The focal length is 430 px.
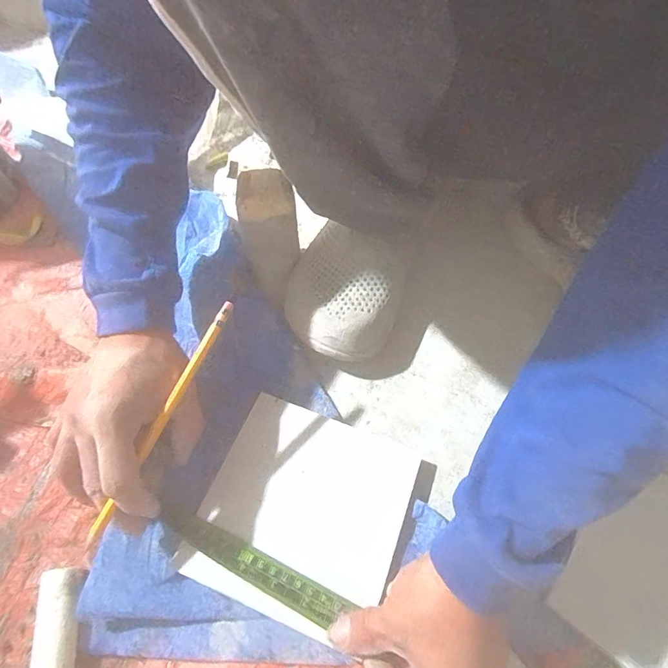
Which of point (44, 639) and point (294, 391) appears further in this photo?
point (294, 391)

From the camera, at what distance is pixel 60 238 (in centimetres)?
50.4

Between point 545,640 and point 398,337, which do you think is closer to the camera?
point 545,640

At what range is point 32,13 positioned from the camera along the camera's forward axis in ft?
2.418

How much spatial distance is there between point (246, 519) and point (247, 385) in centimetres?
11.4

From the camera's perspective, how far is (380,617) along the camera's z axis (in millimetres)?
260

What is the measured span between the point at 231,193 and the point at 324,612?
45.9 centimetres

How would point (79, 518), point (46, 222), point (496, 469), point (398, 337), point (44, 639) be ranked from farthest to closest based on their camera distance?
point (46, 222), point (398, 337), point (79, 518), point (44, 639), point (496, 469)

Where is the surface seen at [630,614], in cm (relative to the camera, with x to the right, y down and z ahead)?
(20.4, 19.3, 29.8)

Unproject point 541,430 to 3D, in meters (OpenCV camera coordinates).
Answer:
(0.109, 0.051, 0.229)

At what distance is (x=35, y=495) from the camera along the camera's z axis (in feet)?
1.155

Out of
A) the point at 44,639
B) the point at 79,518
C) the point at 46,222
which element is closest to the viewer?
the point at 44,639

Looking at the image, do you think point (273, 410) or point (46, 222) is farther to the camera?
point (46, 222)

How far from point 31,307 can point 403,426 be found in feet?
1.274

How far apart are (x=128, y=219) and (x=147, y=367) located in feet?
0.344

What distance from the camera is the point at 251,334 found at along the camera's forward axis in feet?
1.339

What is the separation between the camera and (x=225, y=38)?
0.525ft

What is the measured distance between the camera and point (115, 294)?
1.005 ft

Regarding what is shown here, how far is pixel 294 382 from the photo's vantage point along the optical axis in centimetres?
40.4

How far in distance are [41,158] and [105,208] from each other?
33.0cm

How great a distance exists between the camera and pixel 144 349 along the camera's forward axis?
30.0 cm

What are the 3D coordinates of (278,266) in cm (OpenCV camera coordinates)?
(-5.5, -6.7, 43.2)

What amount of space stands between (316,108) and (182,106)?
0.525 ft
